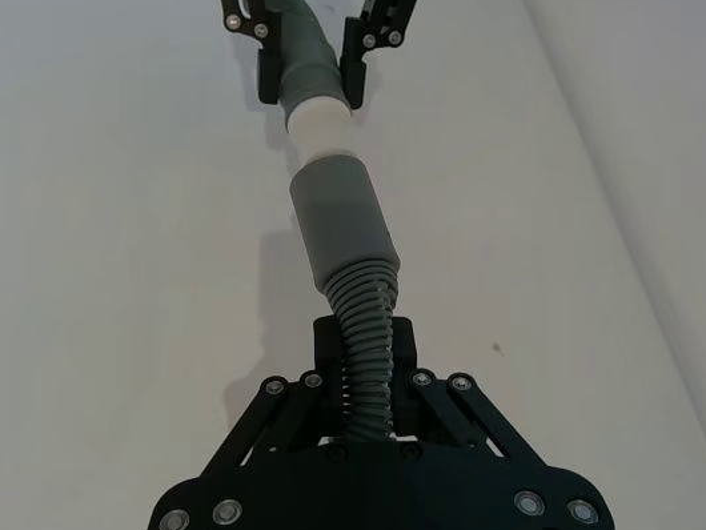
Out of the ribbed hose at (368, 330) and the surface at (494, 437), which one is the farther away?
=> ribbed hose at (368, 330)
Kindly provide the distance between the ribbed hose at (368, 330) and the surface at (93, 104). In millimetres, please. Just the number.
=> 198
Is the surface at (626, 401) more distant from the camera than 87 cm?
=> No
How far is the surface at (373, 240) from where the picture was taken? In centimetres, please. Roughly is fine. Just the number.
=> 17
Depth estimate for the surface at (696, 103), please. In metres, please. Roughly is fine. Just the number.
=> 0.39
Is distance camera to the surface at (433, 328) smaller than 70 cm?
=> Yes
